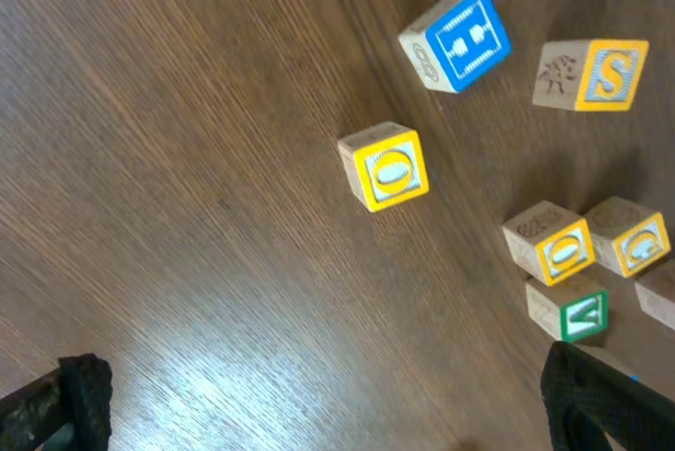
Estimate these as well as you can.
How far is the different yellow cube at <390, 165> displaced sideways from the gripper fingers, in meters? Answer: 0.034m to the right
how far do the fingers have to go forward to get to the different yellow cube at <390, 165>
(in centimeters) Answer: 10.6cm
